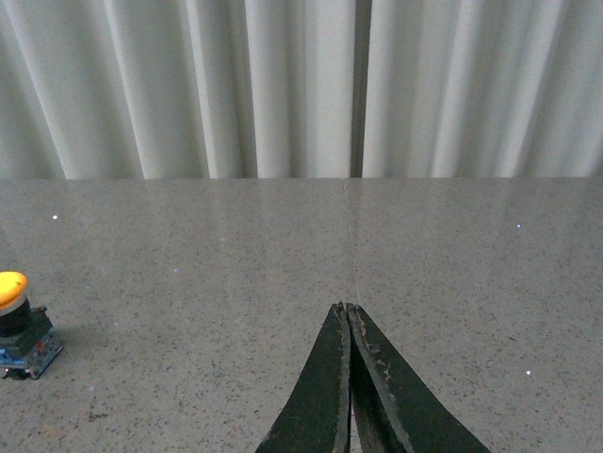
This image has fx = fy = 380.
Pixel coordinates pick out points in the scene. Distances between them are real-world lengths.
- what is distance between the point at (399, 109) and the point at (226, 427)
- 52.6 centimeters.
- How far is the point at (570, 367) from me, looking through this camera?
- 29.0 centimeters.
- Give me the depth of the point at (430, 257).
- 42.8 centimeters.
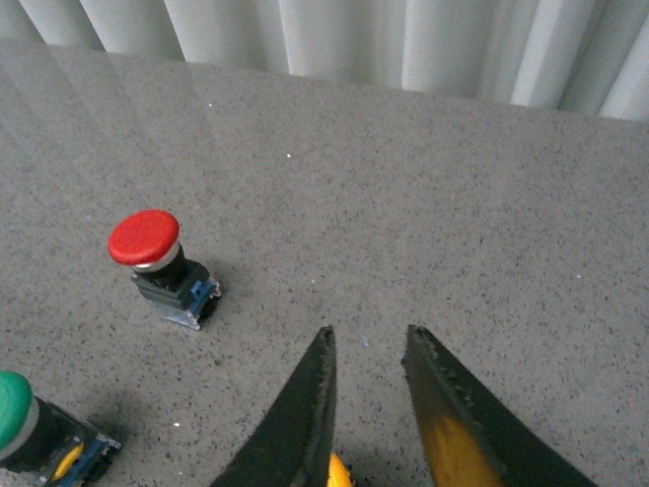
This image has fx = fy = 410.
- what is distance between the point at (165, 250) and the point at (299, 177)
- 16.9 centimeters.
- How far is the point at (499, 236) from me, looking through this camera?
- 29.3 centimeters.
- Give me the depth of the point at (299, 177).
- 36.3 centimeters.
